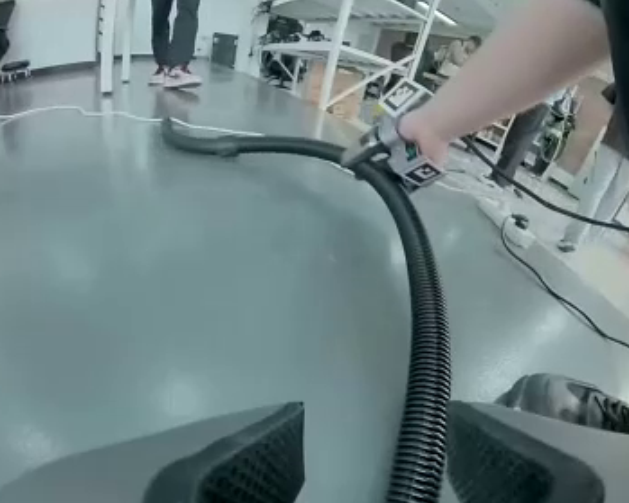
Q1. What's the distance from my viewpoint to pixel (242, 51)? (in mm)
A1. Pixel (242, 51) sits about 2965 millimeters away.

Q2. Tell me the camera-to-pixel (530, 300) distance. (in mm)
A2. Estimated at 379 millimeters.

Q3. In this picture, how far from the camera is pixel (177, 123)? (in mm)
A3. It's about 822 millimeters away.

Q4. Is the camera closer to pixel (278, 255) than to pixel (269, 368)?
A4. No

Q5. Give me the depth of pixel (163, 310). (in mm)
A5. Estimated at 280 millimeters.

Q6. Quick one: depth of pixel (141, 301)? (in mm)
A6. Around 284 millimeters.

